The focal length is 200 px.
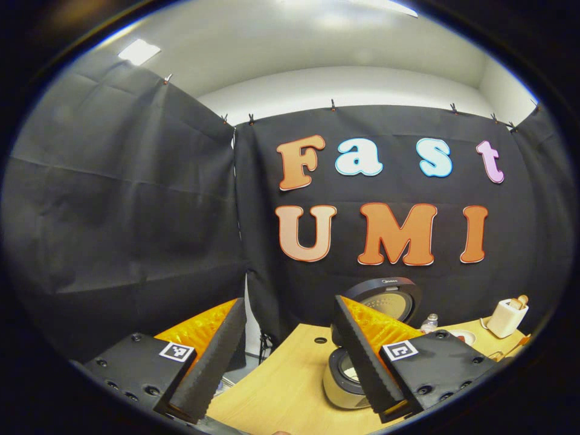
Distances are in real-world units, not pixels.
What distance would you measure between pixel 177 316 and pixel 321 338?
60.9cm

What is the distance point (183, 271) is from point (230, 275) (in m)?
0.303

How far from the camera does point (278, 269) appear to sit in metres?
1.006

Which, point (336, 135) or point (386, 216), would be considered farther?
point (336, 135)

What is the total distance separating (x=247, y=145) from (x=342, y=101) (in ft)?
2.149

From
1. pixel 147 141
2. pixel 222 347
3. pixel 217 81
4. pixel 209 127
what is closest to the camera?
pixel 222 347

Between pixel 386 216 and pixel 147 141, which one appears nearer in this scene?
pixel 147 141

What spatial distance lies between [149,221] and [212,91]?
5.379ft

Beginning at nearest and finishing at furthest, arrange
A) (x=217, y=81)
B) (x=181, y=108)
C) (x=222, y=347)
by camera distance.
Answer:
(x=222, y=347) → (x=181, y=108) → (x=217, y=81)

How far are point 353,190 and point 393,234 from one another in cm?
28.6

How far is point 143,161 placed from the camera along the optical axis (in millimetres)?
500

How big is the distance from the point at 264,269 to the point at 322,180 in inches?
24.14

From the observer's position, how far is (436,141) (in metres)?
0.685

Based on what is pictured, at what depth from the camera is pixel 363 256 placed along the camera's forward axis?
0.788 metres

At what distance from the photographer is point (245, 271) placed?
1033 mm

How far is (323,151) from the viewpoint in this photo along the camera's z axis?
35.81 inches

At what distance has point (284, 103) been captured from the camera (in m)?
1.056

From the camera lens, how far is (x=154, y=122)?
1.704 feet

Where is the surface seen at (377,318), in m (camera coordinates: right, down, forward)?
(0.059, 0.076, 0.103)

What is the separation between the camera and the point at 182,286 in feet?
2.005

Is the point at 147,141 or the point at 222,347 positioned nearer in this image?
the point at 222,347

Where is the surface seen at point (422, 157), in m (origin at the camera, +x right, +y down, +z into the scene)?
(0.624, -0.320, 0.719)

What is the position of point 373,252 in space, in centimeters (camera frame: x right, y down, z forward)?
(36.3, 17.0, 77.1)
